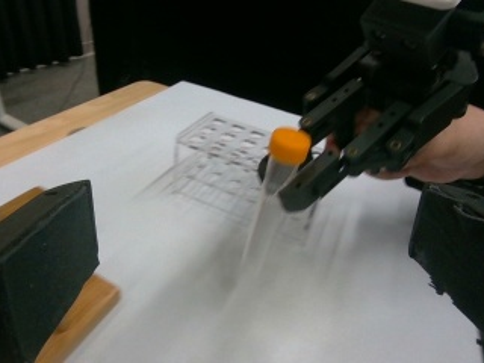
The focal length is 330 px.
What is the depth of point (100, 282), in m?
0.256
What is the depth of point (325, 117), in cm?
20.9
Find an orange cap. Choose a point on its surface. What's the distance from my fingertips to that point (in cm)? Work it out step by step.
Where the fingertips would meet: at (250, 204), depth ~ 11.4 cm
Orange cap: at (289, 142), depth ~ 17.1 cm
Forward = object depth - fingertip depth = 17.1 - 11.4 = 5.7 cm
Right of the fingertips ~ 2.5 cm
Down from the fingertips ~ -2.8 cm
Straight-line distance = sqrt(forward**2 + right**2 + down**2) = sqrt(5.7**2 + 2.5**2 + (-2.8)**2) = 6.8 cm
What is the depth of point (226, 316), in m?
0.260
